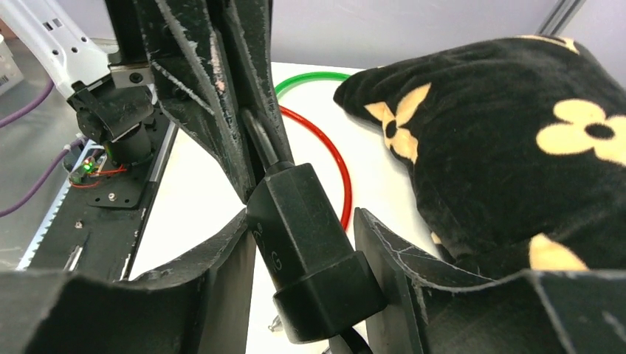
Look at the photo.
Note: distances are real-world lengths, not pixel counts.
[request] distance from the spot at pixel <488, 273> to the spot at pixel <598, 258>?
[reply] About 96 mm.
[request] distance from the spot at pixel <236, 52> to the spot at pixel <408, 119>?
[reply] About 420 mm.
[request] distance from the spot at pixel <413, 186> to the spot at pixel <15, 164>?
[reply] About 607 mm.
[request] Which one is less deep in the scene, the spot at pixel <243, 144> or the spot at pixel <488, 273>?
[reply] The spot at pixel <243, 144>.
